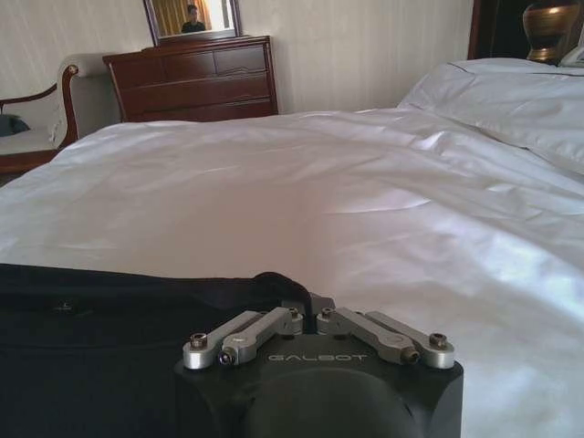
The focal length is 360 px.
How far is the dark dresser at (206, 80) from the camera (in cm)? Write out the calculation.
Real span ~ 113.5 cm
Opposite edges: (116, 90), (273, 74)
Span in the image = sqrt((273 - 116)**2 + (90 - 74)**2) = 158 px
Distance = focal length * real span / span in the image = 360 * 113.5 / 158 = 258.6 cm
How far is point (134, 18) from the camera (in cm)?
276.5
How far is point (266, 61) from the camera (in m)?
2.48
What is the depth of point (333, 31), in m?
2.81
